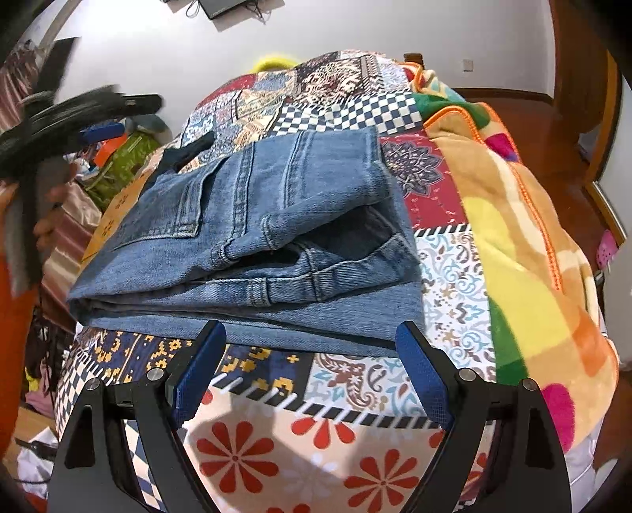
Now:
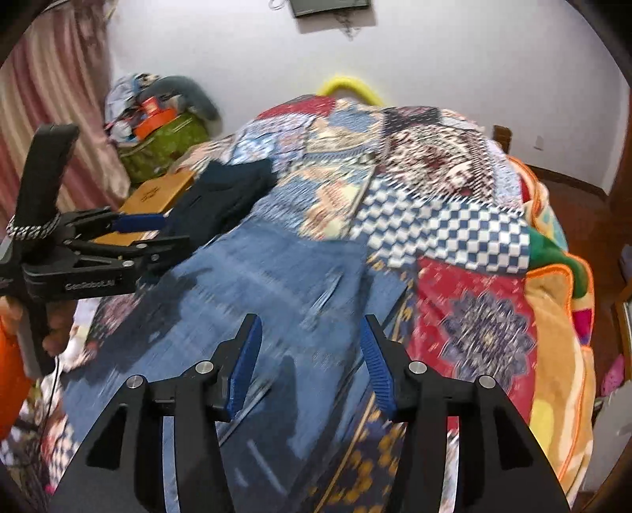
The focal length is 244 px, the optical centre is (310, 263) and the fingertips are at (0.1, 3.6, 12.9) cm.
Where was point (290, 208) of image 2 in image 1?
[224, 143]
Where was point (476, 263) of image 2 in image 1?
[378, 133]
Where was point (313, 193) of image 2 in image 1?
[240, 128]
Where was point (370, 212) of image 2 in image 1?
[282, 126]
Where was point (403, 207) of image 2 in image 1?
[309, 116]
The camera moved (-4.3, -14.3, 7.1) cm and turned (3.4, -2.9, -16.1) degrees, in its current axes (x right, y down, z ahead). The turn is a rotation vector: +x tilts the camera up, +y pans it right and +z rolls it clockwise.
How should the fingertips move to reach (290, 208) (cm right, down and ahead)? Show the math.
In image 1: (224, 143)
Lens distortion: too large to triangulate
Depth ≈ 31.2 cm
Right of the camera ≈ -2.5 cm
Down from the camera ≈ -7.2 cm
Offset = (right, down, depth) - fingertips = (-2.5, -7.2, 31.2) - (0.1, 3.6, 12.9) = (-2.6, -10.8, 18.3) cm
Between the fingers? no
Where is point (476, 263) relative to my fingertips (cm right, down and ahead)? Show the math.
In image 1: (378, 133)
Lens distortion: too large to triangulate
Depth ≈ 26.0 cm
Right of the camera ≈ 21.3 cm
Down from the camera ≈ 0.0 cm
Offset = (right, down, depth) - fingertips = (21.3, 0.0, 26.0) - (0.1, 3.6, 12.9) = (21.2, -3.6, 13.1) cm
Between the fingers? no
